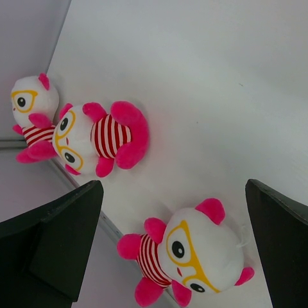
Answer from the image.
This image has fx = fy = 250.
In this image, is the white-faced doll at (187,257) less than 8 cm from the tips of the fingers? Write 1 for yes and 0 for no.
0
